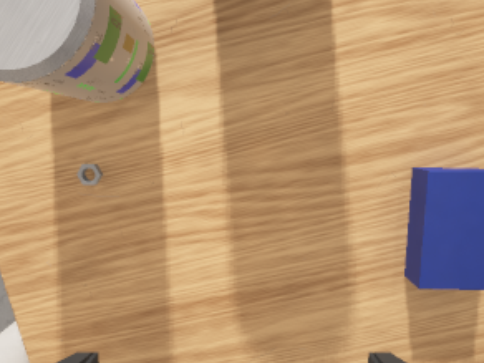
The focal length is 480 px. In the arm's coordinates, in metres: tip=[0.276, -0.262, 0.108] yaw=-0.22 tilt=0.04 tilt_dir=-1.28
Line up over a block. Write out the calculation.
Block: at (450, 227)
Spot straight below the gripper: (239, 256)
Gap right in the image ≈ 0.122 m
Gap up in the image ≈ 0.022 m
Image right, in the arm's axes = (cos(yaw), sin(yaw)) = (cos(-0.22), sin(-0.22)) = (0.976, -0.218)
Image up, in the arm's axes = (-sin(yaw), cos(yaw)) = (0.218, 0.976)
Move = gap right × image right + gap up × image up = 0.122 × (0.976, -0.218) + 0.022 × (0.218, 0.976) = (0.124, -0.005) m
Goal = tip + move = (0.276, -0.262) + (0.124, -0.005) = (0.400, -0.267) m
Length of the move = √(0.124² + (-0.005)²) = 0.124 m
Lined up already (within 0.02 m)? 0.124 ≥ 0.02, so no
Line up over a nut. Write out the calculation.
Nut: at (83, 176)
Spot straight below the gripper: (239, 256)
Gap right in the image ≈ -0.096 m
Gap up in the image ≈ 0.055 m
Image right, in the arm's axes = (cos(yaw), sin(yaw)) = (cos(-0.22), sin(-0.22)) = (0.976, -0.218)
Image up, in the arm's axes = (-sin(yaw), cos(yaw)) = (0.218, 0.976)
Move = gap right × image right + gap up × image up = -0.096 × (0.976, -0.218) + 0.055 × (0.218, 0.976) = (-0.082, 0.075) m
Goal = tip + move = (0.276, -0.262) + (-0.082, 0.075) = (0.194, -0.187) m
Length of the move = √((-0.082)² + 0.075²) = 0.111 m
Lined up already (within 0.02 m)? 0.111 ≥ 0.02, so no
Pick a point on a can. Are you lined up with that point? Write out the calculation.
Can: at (32, 4)
Spot straight below the gripper: (239, 256)
Gap right in the image ≈ -0.070 m
Gap up in the image ≈ 0.126 m
Image right, in the arm's axes = (cos(yaw), sin(yaw)) = (cos(-0.22), sin(-0.22)) = (0.976, -0.218)
Image up, in the arm's axes = (-sin(yaw), cos(yaw)) = (0.218, 0.976)
Move = gap right × image right + gap up × image up = -0.070 × (0.976, -0.218) + 0.126 × (0.218, 0.976) = (-0.041, 0.138) m
Goal = tip + move = (0.276, -0.262) + (-0.041, 0.138) = (0.235, -0.124) m
Length of the move = √((-0.041)² + 0.138²) = 0.144 m
Lined up (within 0.02 m)? 0.144 ≥ 0.02, so no
